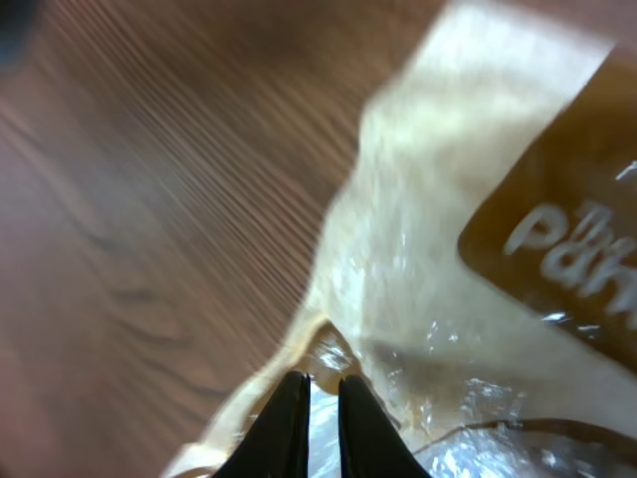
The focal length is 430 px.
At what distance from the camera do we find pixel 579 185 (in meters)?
0.101

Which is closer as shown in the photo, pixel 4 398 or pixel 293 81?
pixel 293 81

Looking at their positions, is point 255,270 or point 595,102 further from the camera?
point 255,270

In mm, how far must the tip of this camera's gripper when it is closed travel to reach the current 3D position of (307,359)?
50

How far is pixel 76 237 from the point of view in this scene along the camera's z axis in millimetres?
227

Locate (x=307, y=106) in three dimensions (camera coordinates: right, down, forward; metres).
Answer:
(-0.004, -0.045, 0.148)

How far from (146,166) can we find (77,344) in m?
0.105

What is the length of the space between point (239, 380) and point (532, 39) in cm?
14.7

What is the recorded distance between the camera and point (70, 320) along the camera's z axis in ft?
0.756

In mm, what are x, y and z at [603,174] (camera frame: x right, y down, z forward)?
(67, -15, 99)

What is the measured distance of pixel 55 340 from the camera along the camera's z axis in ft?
0.783

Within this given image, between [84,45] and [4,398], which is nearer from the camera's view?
[84,45]

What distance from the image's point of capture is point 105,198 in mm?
213

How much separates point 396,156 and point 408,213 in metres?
0.018

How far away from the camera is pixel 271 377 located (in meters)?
0.157

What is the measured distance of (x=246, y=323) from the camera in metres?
0.164

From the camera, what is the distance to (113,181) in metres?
0.209

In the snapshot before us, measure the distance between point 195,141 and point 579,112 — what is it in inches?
5.40

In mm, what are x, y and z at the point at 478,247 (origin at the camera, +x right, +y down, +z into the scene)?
(43, 2, 114)

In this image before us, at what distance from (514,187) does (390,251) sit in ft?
0.125

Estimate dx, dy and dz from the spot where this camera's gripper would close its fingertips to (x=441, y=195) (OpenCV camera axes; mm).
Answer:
(32, -46, 25)

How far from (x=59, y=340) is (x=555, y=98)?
25.6cm

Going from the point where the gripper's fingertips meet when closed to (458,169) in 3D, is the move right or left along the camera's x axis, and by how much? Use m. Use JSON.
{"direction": "right", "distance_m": 0.036}

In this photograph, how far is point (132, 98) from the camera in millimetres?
201

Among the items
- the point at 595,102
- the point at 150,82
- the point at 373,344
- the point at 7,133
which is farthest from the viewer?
the point at 7,133

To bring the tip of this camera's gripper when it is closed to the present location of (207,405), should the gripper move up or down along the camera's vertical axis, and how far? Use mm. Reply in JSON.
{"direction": "down", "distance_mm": 33}

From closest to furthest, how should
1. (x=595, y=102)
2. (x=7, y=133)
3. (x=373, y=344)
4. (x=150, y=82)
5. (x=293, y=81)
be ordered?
(x=595, y=102) → (x=373, y=344) → (x=293, y=81) → (x=150, y=82) → (x=7, y=133)
